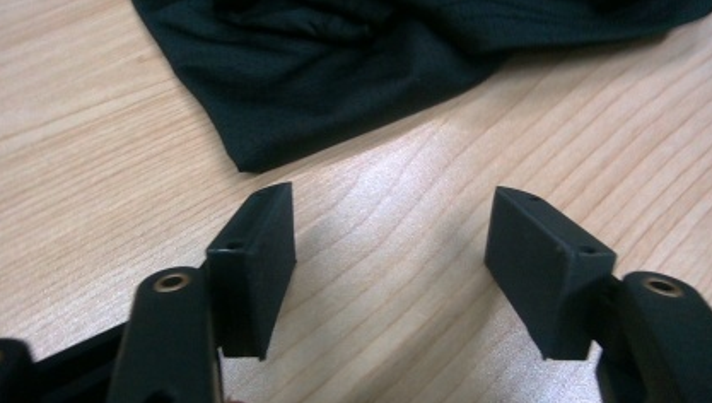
the spot at (700, 268) depth value: 11.6 cm
the spot at (499, 349) observed depth: 11.2 cm
the spot at (610, 190) camera distance: 13.0 cm
